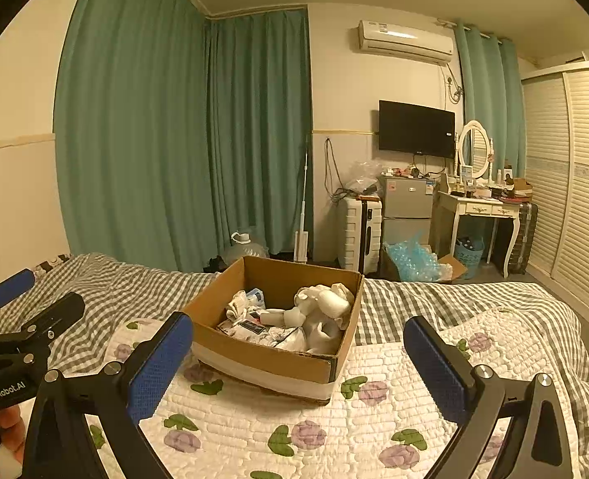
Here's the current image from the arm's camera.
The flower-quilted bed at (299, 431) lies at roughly 0.25 m from the camera.
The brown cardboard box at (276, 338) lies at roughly 0.32 m from the camera.
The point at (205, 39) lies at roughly 1.65 m from the camera.
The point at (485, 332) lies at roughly 0.31 m from the camera.
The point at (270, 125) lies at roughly 1.99 m from the camera.
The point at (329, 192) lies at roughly 2.09 m from the camera.
